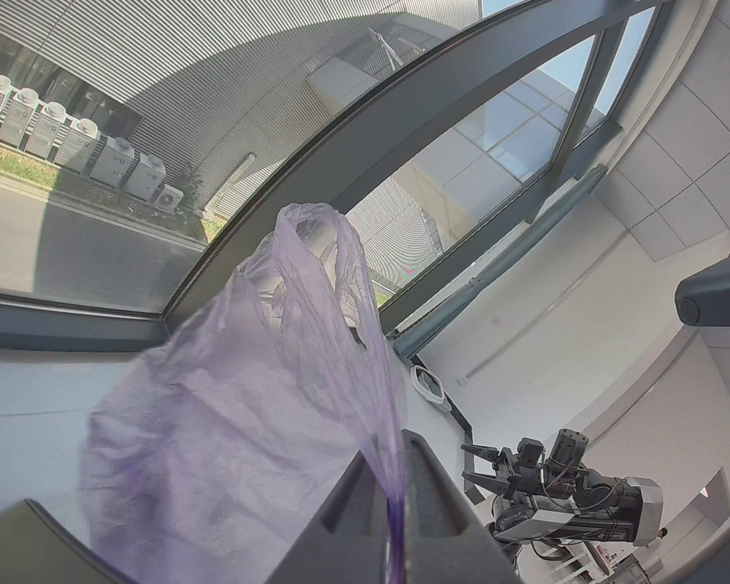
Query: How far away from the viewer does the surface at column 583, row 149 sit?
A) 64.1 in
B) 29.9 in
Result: A)
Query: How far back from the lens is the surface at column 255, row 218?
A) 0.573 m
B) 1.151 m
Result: A)
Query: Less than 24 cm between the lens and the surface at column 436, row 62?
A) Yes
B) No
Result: B)
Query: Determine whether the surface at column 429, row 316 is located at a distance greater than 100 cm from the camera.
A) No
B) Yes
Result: B)
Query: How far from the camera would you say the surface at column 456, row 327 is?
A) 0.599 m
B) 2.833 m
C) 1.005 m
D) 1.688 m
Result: B)
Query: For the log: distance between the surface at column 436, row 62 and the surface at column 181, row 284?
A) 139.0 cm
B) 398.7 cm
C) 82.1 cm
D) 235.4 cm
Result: C)
